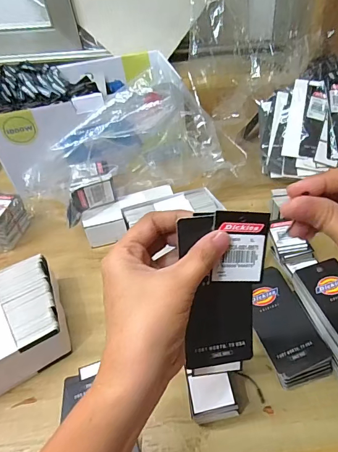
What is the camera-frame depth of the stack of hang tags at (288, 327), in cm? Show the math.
Edges: (264, 268), (318, 377)
Actual span across the line of sight ≈ 12.4 cm
Apparent span = √((318 − 264)² + (377 − 268)²) = 122 px
Focal length ≈ 360 px
Depth = focal length × actual span / apparent span = 360 × 12.4 / 122 = 36.6 cm
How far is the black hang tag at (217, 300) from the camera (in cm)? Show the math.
Edges: (222, 211), (229, 363)
Actual span across the line of sight ≈ 10.3 cm
Apparent span = √((229 − 222)² + (363 − 211)²) = 152 px
Depth = focal length × actual span / apparent span = 360 × 10.3 / 152 = 24.4 cm
